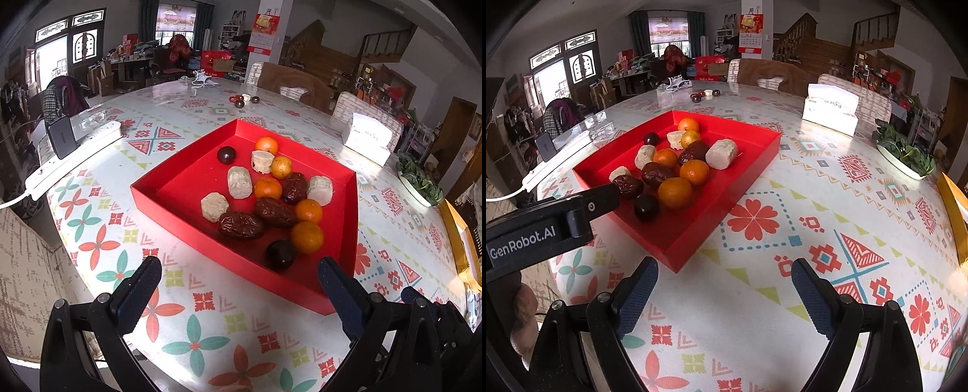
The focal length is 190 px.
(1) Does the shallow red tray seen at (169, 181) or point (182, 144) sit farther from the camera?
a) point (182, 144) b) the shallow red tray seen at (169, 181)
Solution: a) point (182, 144)
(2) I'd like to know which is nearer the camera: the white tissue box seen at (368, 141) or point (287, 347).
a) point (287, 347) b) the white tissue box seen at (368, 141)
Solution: a) point (287, 347)
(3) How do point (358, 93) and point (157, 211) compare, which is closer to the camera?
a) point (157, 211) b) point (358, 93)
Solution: a) point (157, 211)
